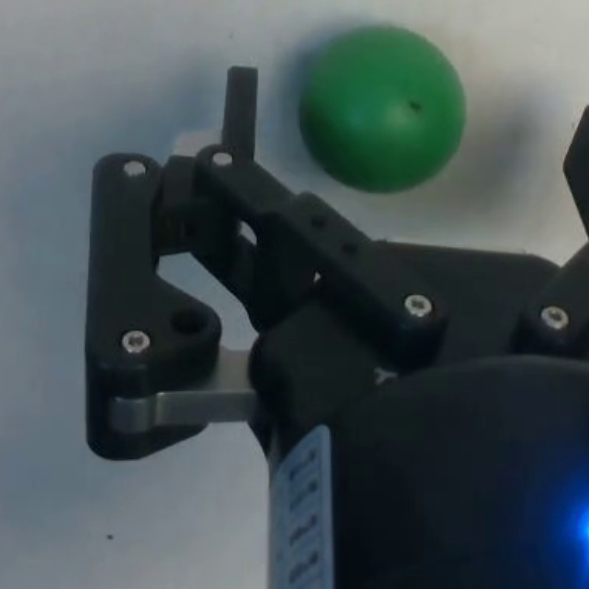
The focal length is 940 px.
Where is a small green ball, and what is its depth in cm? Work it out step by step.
Position in the image: (384, 95)
Edge pixels: (300, 108), (464, 108)
Size in pixels = 464 - 300 = 164 px
Real size ≈ 4.1 cm
Distance = focal length · real size / size in pixels = 940 · 4.1 / 164 = 23.5 cm
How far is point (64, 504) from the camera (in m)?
0.387
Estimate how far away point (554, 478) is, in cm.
10.6
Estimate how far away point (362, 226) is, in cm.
29.6
